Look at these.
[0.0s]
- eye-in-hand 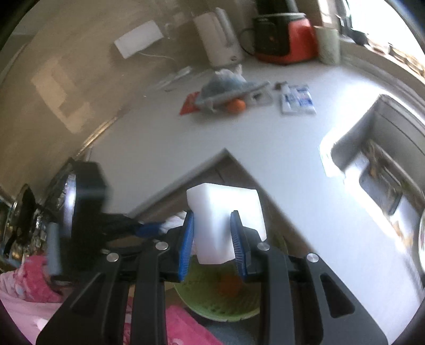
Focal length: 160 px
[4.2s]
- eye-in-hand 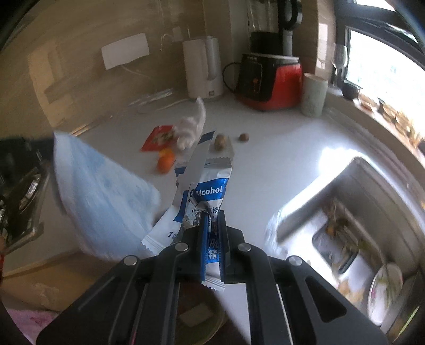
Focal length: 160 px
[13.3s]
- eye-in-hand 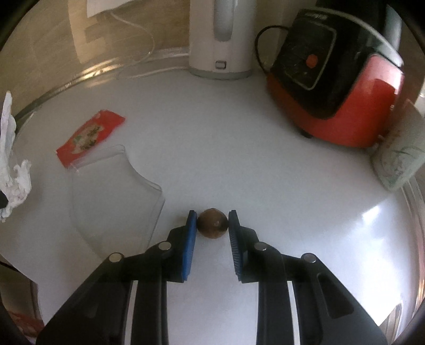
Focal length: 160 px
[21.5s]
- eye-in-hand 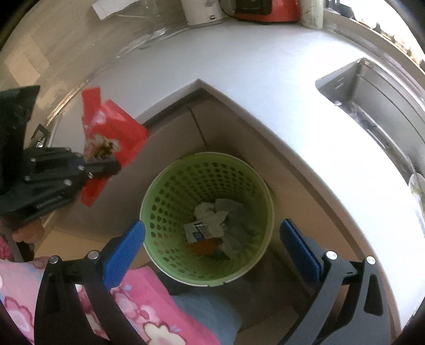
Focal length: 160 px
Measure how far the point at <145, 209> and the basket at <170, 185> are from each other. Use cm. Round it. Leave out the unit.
8
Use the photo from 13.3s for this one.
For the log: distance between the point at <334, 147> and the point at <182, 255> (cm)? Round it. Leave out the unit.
24
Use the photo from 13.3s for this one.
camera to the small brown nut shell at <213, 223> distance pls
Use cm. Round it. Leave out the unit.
11
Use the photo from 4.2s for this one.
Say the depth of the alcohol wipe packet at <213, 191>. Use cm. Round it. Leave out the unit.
12
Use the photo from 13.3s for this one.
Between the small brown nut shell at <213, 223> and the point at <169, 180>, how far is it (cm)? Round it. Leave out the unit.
6
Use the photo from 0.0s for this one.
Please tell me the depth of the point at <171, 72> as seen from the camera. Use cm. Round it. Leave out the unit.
63
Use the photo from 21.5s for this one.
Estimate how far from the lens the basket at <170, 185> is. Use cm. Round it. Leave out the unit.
38
